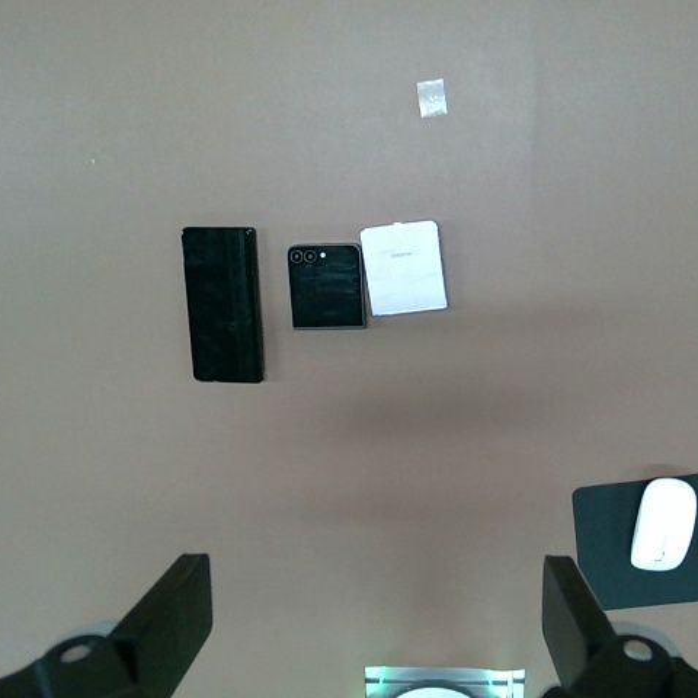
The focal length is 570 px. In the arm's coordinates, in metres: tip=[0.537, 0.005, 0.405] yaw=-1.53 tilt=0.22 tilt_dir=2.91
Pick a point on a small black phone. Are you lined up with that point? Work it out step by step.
Small black phone: at (326, 269)
Where the gripper would land: (426, 297)
Error right in the picture ≈ -0.096 m
Error up in the picture ≈ 0.028 m
Picture right, in the arm's axes = (cos(yaw), sin(yaw)) = (cos(-1.53), sin(-1.53)) = (0.041, -0.999)
Picture up, in the arm's axes = (-sin(yaw), cos(yaw)) = (0.999, 0.041)
Move = error right × picture right + error up × picture up = -0.096 × (0.041, -0.999) + 0.028 × (0.999, 0.041) = (0.024, 0.097) m
Goal = tip + move = (0.537, 0.005) + (0.024, 0.097) = (0.561, 0.102) m
Distance to move = √(0.024² + 0.097²) = 0.100 m
Lined up (within 0.02 m)? 0.100 ≥ 0.02, so no
